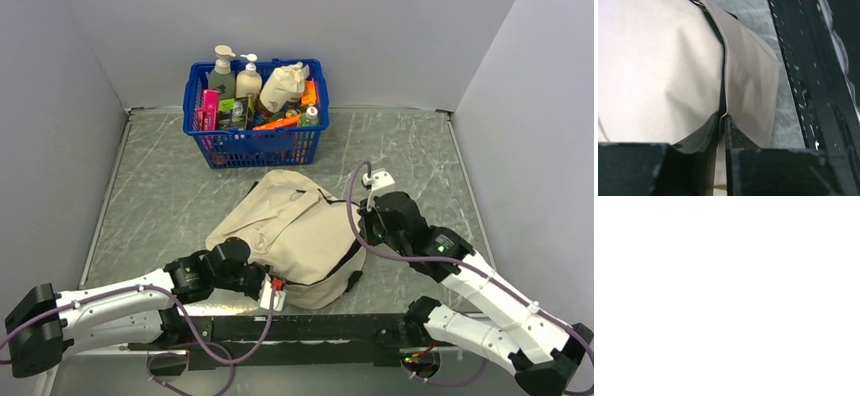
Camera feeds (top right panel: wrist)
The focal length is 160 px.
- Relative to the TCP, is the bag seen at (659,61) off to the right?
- no
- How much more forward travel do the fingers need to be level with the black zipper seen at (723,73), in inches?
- 1.2 inches
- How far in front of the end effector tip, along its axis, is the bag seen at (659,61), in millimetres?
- 40 millimetres
